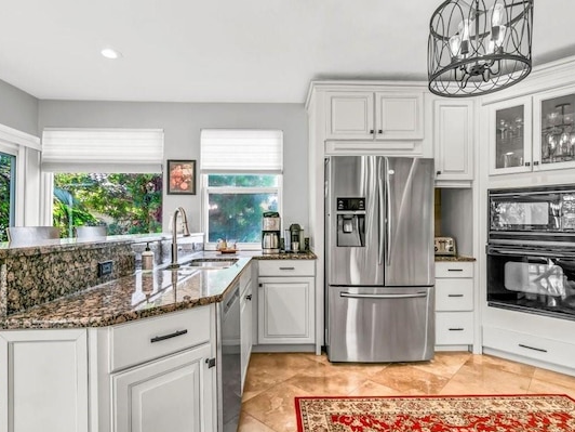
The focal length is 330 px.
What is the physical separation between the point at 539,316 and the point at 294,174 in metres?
2.50

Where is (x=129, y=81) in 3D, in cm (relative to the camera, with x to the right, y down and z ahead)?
(-148, -126, 307)

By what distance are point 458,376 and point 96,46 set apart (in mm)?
3704

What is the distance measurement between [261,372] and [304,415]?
25.3 inches

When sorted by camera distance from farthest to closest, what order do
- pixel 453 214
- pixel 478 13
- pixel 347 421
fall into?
1. pixel 453 214
2. pixel 347 421
3. pixel 478 13

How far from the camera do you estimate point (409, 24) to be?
217cm

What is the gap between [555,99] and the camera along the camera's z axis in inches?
101

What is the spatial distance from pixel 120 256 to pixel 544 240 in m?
3.03

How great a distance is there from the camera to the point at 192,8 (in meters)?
2.01

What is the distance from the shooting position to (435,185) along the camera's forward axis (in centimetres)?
287

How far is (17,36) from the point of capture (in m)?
2.32

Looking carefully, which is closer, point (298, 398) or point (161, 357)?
point (161, 357)

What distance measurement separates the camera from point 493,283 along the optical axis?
9.25 ft

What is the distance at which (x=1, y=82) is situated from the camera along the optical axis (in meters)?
3.04

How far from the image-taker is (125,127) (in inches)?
140

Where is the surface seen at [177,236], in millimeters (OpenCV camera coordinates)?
(-872, 163, 2608)

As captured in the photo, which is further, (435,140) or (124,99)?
(124,99)

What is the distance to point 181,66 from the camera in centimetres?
276

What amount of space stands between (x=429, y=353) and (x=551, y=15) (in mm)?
2555

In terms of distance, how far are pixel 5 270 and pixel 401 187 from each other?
2522 mm

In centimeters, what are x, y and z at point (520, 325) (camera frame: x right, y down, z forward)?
(191, 90, 271)

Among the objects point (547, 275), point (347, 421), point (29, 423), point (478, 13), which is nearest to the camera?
point (29, 423)

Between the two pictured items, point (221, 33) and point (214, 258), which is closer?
point (221, 33)
